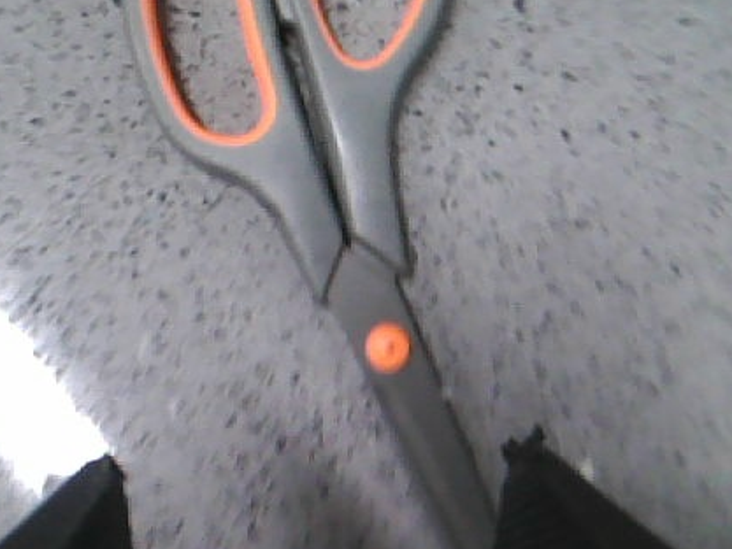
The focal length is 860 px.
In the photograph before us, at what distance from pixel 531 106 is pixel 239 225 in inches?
3.03

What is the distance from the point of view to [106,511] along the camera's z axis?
0.323 ft

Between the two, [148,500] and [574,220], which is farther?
[574,220]

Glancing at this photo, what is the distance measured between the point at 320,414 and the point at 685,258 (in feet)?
0.317

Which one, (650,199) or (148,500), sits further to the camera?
(650,199)

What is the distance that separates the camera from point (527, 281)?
0.208m

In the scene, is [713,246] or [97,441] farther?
[713,246]

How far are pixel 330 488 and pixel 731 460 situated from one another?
9.6cm

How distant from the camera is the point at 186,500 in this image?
0.191 meters

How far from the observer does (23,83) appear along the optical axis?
0.642ft

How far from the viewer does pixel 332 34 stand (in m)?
0.198

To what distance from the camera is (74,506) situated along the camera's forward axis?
0.096 metres

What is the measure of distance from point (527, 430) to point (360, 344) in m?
0.045

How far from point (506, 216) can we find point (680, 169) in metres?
0.045

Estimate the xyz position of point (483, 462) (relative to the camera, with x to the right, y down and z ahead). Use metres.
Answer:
(0.027, 0.044, 0.201)

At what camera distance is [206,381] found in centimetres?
19.4

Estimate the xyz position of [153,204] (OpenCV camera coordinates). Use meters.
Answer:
(-0.049, -0.016, 0.197)

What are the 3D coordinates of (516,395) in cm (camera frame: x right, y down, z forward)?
(3.5, 2.8, 20.4)

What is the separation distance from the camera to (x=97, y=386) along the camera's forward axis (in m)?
0.190

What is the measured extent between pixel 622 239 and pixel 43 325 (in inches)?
5.42

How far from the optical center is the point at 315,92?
0.639ft
